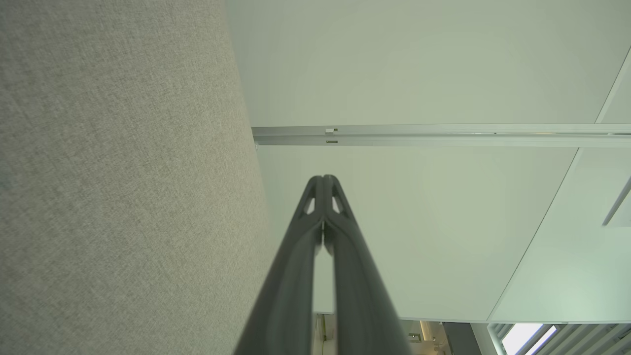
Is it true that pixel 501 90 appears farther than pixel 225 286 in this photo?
Yes

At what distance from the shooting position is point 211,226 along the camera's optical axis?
27.4 centimetres

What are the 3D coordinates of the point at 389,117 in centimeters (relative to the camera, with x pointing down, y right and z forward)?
(-14.2, 19.5, 63.6)

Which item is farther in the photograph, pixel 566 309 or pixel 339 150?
pixel 566 309

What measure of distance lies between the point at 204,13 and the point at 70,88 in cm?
18.8

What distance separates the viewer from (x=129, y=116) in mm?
170

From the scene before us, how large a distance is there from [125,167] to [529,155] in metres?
0.841

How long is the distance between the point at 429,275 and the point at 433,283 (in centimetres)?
5.4

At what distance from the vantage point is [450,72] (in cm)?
54.9

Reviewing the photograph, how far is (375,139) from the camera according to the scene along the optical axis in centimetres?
67.8

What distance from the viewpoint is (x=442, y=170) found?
0.692m

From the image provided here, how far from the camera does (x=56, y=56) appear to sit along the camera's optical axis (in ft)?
0.402

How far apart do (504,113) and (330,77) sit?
17.22 inches

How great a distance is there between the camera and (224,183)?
302 mm

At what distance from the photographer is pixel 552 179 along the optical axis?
2.124 feet

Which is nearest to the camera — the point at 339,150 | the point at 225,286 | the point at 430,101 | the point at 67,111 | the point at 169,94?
the point at 67,111

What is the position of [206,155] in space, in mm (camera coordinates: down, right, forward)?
(-18, -121, 265)

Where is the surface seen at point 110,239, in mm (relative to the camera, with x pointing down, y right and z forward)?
(46, -137, 156)

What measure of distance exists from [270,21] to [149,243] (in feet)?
1.803

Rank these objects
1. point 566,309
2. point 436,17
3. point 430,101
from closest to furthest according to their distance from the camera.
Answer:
1. point 436,17
2. point 430,101
3. point 566,309

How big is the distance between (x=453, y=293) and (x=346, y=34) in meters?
1.016

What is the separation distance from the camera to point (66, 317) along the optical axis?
0.128 m

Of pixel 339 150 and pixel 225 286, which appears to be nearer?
pixel 225 286
